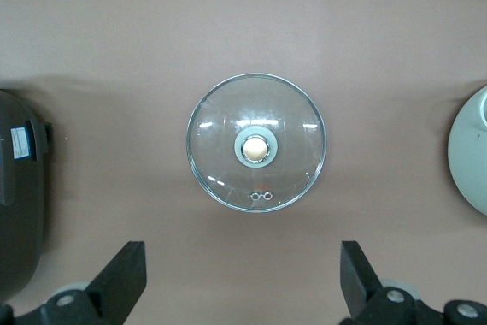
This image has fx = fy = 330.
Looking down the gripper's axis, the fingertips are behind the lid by 36.1 cm.
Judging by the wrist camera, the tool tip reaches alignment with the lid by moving up.
